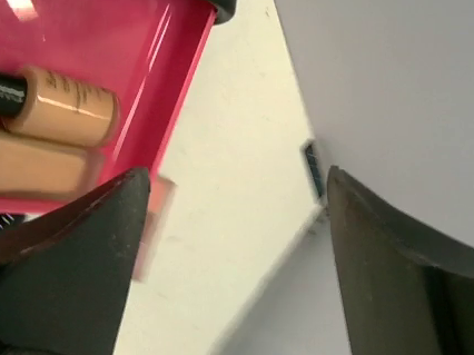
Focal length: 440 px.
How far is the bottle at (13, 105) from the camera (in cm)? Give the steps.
Actual size ≈ 2.9 cm
Edge pixels: (9, 130), (20, 72)
Size in the image = √((20 − 9)² + (130 − 72)²) = 59 px
Distance from the camera = focal length × actual size ÷ size in the image = 440 × 2.9 ÷ 59 = 21.6 cm
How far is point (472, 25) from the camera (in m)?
0.462
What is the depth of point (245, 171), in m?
0.561
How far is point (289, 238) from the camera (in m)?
0.646
